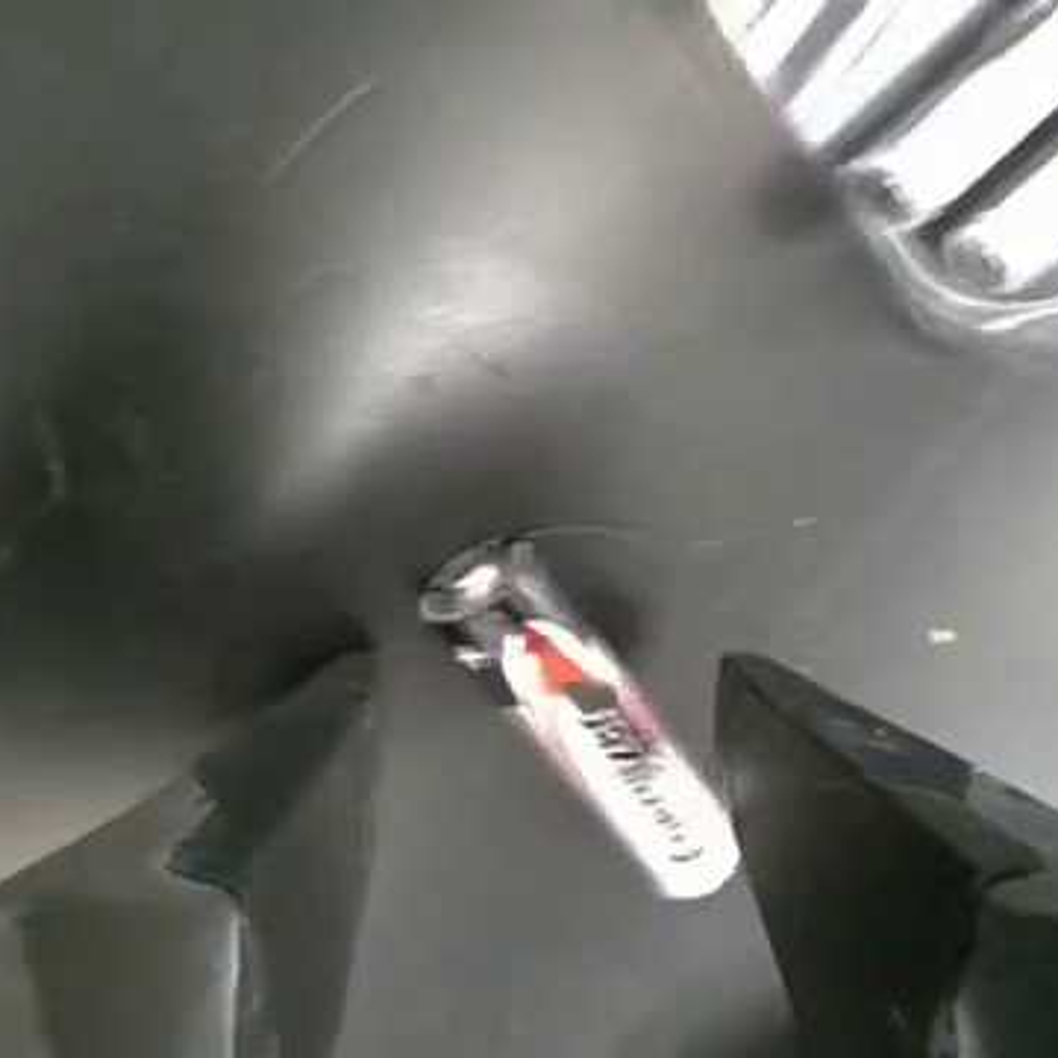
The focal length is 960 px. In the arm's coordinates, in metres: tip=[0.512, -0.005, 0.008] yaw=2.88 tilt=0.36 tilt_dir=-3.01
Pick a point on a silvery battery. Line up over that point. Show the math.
Silvery battery: at (603, 733)
Spot straight below the gripper: (518, 676)
Offset right in the picture ~ 0.010 m
Offset up in the picture ~ -0.008 m
Picture right, in the arm's axes = (cos(yaw), sin(yaw)) = (cos(2.88), sin(2.88)) = (-0.966, 0.259)
Picture up, in the arm's axes = (-sin(yaw), cos(yaw)) = (-0.259, -0.966)
Move = offset right * picture right + offset up * picture up = 0.010 * (-0.966, 0.259) + (-0.008) * (-0.259, -0.966) = (-0.008, 0.010) m
Goal = tip + move = (0.512, -0.005) + (-0.008, 0.010) = (0.504, 0.005) m
Distance to move = sqrt((-0.008)**2 + 0.010**2) = 0.013 m
Lined up to begin with (within 0.02 m)? 0.013 < 0.02, so yes
